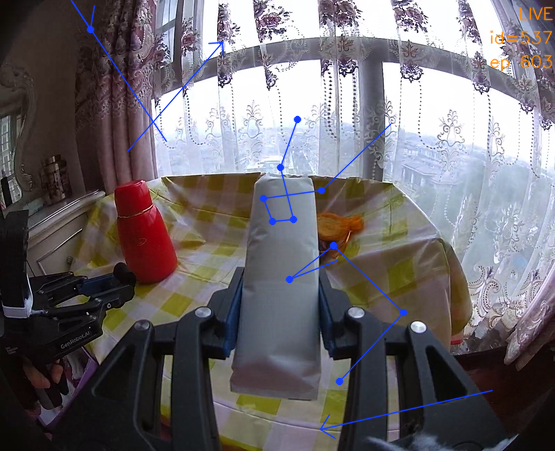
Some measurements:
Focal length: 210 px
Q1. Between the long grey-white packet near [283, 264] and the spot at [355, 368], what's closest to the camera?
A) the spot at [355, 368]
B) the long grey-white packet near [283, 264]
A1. A)

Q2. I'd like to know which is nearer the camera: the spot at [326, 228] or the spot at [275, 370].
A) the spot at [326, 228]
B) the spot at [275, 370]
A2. B)

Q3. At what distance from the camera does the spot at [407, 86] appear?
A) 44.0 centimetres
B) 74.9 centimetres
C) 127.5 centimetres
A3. A)

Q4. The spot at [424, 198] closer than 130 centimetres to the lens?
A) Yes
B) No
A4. A)

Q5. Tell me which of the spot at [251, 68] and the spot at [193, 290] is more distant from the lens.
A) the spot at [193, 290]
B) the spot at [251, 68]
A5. B)

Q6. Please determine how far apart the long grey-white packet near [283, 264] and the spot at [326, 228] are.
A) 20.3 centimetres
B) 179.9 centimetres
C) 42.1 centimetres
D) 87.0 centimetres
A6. C)

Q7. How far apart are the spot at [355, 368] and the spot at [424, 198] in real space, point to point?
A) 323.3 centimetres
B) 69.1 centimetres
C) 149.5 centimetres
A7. B)

